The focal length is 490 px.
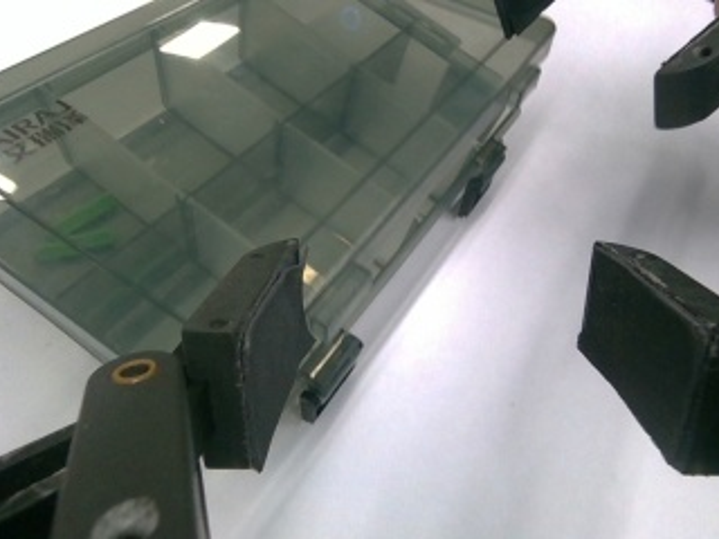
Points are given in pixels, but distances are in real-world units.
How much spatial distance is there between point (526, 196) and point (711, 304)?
18.1 centimetres

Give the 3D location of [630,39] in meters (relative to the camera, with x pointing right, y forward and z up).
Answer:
(0.195, 0.336, 0.166)

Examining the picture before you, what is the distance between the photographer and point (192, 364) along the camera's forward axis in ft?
0.244

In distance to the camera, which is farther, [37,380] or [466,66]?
[466,66]

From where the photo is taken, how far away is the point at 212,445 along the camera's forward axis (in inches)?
3.03

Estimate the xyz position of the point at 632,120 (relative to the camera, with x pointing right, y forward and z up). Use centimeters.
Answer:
(17.2, 29.3, 9.4)

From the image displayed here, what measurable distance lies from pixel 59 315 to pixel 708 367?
0.155 m

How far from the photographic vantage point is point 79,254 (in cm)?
18.5

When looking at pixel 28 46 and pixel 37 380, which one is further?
pixel 28 46

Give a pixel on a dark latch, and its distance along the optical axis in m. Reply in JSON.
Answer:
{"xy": [329, 373], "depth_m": 0.151}

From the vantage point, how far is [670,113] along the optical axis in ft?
0.426

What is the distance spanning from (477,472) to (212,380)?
0.441ft

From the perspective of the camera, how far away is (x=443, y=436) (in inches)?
7.09

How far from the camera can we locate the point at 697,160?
0.943 ft

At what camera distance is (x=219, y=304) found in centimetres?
8.1

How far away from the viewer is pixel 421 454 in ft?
0.576

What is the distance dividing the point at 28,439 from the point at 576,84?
32.6 cm

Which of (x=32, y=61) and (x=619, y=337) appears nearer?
(x=619, y=337)
